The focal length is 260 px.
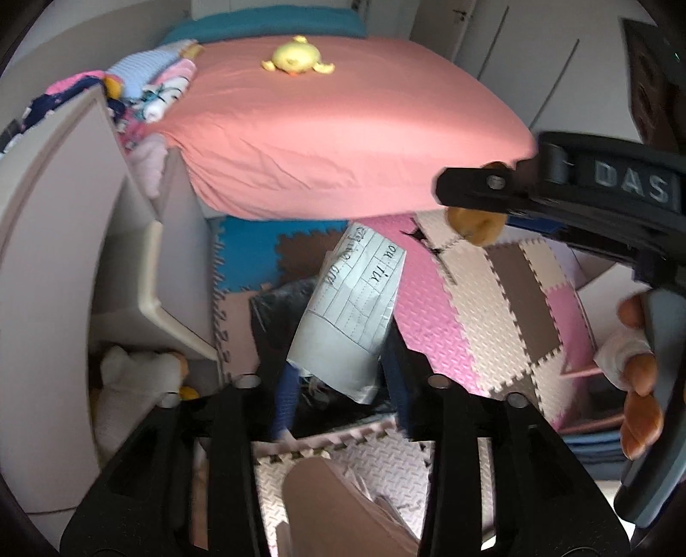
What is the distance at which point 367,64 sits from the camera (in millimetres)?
868

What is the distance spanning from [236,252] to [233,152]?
375 millimetres

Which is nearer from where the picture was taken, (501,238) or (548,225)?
(548,225)

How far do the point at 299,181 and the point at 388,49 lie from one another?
1087 millimetres

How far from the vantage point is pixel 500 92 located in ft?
4.73

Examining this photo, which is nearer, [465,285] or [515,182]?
[515,182]

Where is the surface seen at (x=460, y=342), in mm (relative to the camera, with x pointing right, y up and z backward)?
(392, -232, -819)

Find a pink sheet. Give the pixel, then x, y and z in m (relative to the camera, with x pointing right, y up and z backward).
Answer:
(343, 128), at (-0.002, 0.397, -0.649)

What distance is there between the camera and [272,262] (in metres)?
0.88

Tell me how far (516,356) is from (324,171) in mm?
934

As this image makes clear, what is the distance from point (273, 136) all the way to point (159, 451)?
71.5cm

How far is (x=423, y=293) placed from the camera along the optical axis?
0.89 metres

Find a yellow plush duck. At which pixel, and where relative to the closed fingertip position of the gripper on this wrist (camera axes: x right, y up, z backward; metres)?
(296, 57), offset (-0.165, 0.781, -0.548)

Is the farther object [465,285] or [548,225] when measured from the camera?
[465,285]

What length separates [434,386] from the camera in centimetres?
7.2

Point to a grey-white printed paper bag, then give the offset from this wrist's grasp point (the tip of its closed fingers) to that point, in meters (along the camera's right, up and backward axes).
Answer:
(350, 312), offset (0.002, 0.020, 0.028)

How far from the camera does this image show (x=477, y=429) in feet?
0.20

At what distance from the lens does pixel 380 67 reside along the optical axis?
0.86 m

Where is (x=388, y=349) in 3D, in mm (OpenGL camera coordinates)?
(17, -29, -97)

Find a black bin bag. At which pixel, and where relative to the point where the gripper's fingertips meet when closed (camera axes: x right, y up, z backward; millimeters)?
[279, 309], offset (-159, -52, -502)

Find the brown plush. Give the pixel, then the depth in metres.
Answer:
(474, 224), 0.110 metres

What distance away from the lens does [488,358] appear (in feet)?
2.62
